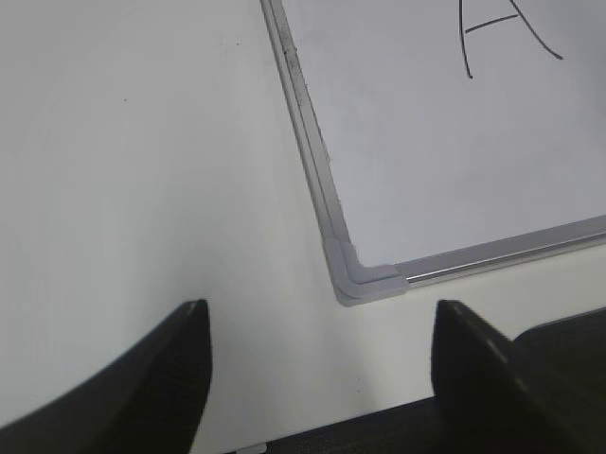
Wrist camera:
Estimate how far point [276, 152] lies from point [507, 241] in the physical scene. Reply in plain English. Taking depth into account, point [507, 241] and point [276, 152] are 7.2in apart.
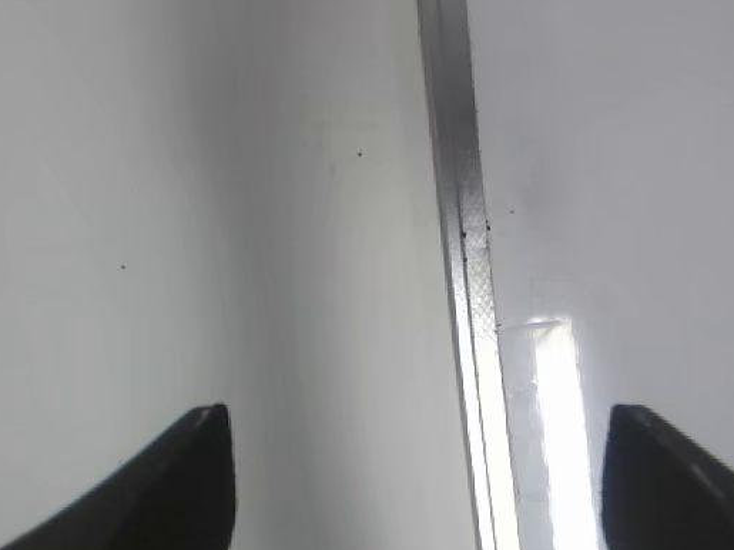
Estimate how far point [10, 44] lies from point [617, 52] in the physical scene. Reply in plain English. Taking depth into account, point [617, 52] and point [10, 44] are 9.6in apart.
